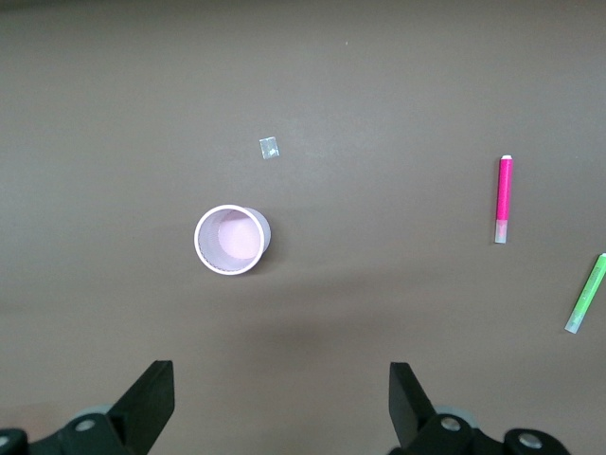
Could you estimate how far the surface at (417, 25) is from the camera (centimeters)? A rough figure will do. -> Somewhere near 52 centimeters.
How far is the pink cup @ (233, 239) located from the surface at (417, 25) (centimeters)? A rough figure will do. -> They're about 41 centimeters apart.
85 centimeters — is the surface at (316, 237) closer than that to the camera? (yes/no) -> yes
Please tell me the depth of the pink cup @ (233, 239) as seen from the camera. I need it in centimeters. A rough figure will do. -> About 55 centimeters from the camera.
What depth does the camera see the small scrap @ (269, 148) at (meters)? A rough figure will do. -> Estimated at 0.54 meters.
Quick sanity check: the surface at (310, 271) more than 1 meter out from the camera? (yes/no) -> no
